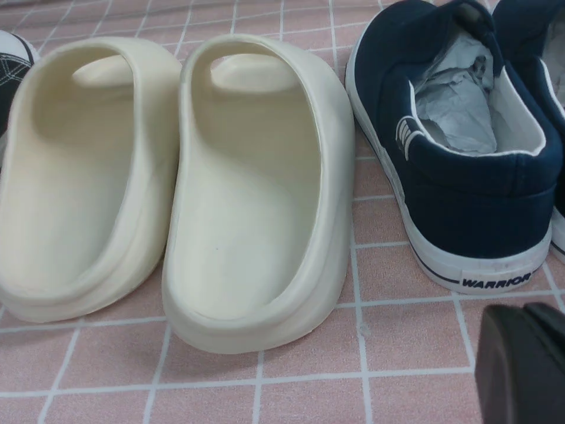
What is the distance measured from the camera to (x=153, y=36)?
52.9cm

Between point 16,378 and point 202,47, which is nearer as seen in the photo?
point 16,378

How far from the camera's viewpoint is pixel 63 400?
0.254m

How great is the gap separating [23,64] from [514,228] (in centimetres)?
37.7

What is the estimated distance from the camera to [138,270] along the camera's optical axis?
0.938 ft

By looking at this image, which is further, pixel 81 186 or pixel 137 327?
pixel 81 186

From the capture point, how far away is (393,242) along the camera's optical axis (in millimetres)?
297

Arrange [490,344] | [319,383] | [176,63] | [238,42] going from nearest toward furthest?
[490,344], [319,383], [238,42], [176,63]

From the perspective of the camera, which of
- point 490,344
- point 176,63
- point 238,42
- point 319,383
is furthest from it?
point 176,63

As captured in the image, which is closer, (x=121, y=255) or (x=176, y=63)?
(x=121, y=255)

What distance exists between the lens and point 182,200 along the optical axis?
29.4cm

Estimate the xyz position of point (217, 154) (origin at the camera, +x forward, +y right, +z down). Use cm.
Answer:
(33.4, -4.0, -3.6)

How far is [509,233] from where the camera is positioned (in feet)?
0.780

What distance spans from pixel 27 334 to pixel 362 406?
0.178 metres

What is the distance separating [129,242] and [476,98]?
209mm

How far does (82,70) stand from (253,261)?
0.643 feet

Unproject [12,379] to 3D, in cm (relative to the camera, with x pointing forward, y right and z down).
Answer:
(26.6, -13.1, 8.2)

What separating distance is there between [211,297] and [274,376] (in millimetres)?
49

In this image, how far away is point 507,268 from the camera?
0.823ft

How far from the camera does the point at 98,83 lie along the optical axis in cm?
38.7

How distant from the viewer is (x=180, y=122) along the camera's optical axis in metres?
0.311

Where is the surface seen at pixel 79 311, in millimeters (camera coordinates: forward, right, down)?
(274, -102, 50)
